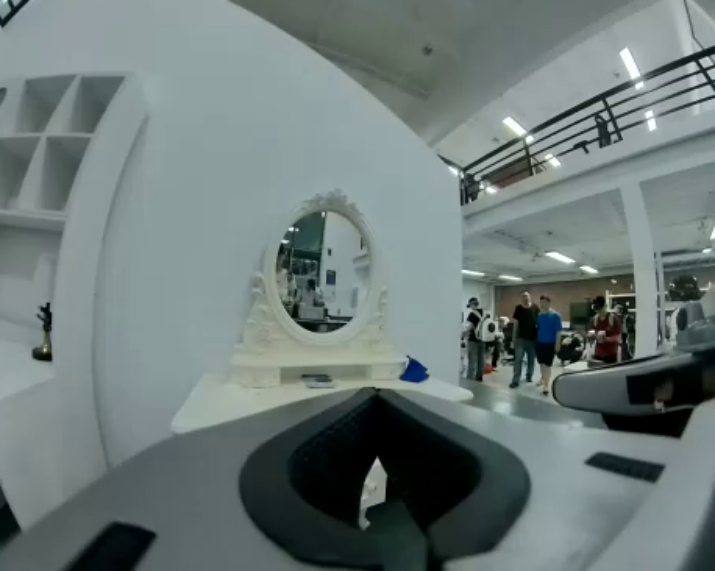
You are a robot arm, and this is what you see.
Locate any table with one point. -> [241, 404]
